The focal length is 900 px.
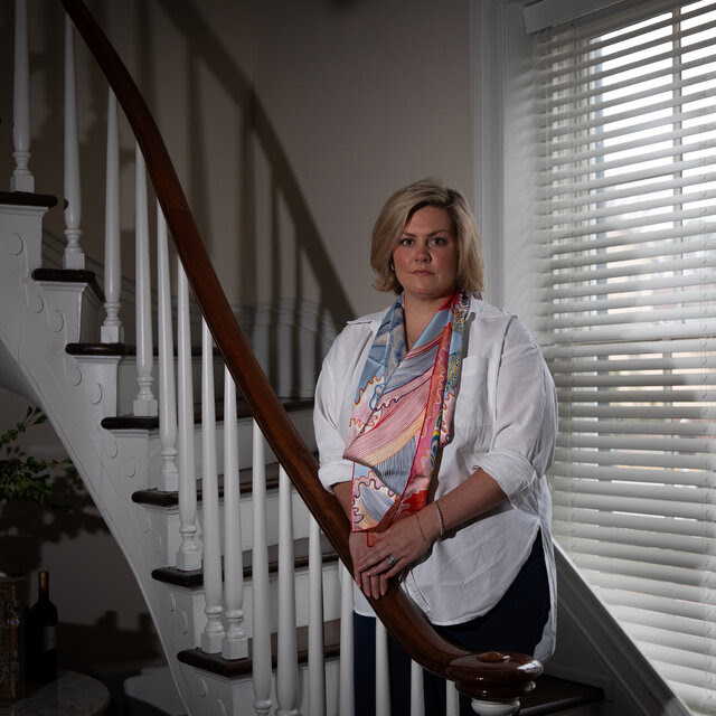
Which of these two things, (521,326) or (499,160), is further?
(499,160)

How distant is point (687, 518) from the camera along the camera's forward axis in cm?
246

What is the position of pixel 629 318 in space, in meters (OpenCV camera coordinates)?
(0.79, -0.12, 2.62)

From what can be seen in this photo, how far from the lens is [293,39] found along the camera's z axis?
3.76 metres

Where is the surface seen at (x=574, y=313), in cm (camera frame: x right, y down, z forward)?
(67, -14, 279)

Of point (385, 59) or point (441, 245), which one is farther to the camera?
point (385, 59)

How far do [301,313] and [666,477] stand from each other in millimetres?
1709

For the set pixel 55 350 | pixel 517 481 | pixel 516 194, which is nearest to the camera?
pixel 517 481

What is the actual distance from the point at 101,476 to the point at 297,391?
4.66 feet

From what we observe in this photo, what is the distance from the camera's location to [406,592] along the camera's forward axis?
175cm

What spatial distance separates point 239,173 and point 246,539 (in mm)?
1973

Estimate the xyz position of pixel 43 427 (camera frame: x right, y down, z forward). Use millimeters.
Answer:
(-1176, 261, 3361)

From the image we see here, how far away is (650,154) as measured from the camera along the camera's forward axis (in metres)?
2.56

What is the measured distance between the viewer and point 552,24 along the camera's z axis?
2785 mm

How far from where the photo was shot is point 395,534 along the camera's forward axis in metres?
1.68

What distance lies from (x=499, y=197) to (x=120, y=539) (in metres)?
1.52

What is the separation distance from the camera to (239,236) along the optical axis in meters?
3.97

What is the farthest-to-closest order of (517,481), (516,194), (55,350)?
(516,194) → (55,350) → (517,481)

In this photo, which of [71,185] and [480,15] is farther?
[480,15]

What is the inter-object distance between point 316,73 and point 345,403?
2.11m

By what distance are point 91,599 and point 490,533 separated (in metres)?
2.17

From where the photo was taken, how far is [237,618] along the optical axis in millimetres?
2045

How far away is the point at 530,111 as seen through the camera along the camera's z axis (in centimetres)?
287
